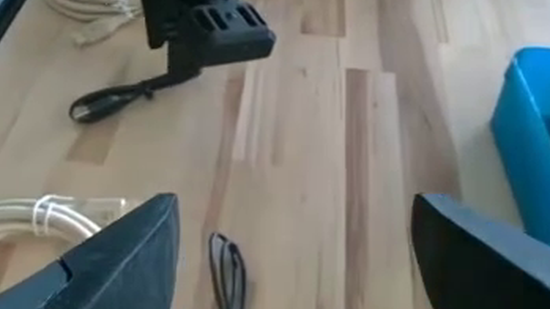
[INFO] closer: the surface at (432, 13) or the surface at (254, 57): the surface at (254, 57)
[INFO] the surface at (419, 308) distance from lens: 34.0 centimeters
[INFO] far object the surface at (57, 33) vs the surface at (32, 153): the surface at (57, 33)
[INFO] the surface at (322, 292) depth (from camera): 34.2 centimeters
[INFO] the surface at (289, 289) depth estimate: 34.1 centimeters
